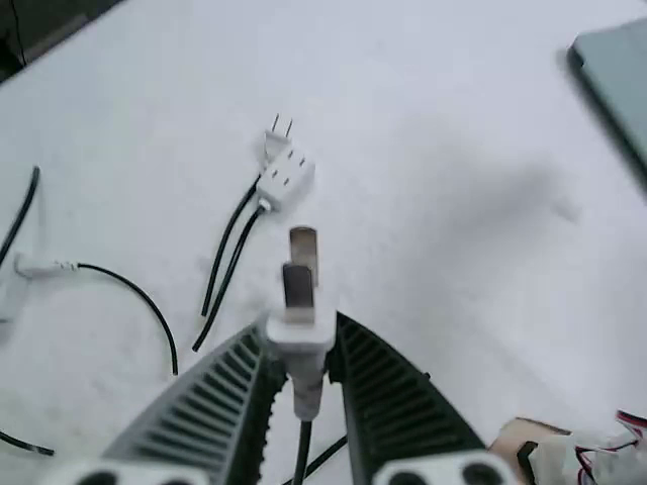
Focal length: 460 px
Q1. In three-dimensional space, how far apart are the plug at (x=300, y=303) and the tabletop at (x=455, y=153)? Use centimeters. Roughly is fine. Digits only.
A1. 31

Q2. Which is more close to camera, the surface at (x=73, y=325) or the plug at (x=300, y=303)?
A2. plug at (x=300, y=303)

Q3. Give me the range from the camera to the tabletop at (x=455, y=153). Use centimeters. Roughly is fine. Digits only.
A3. 38

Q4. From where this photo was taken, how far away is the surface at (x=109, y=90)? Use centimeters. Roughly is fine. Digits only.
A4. 37

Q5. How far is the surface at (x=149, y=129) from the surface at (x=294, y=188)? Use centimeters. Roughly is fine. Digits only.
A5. 13

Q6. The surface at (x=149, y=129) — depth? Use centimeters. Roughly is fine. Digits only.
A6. 37

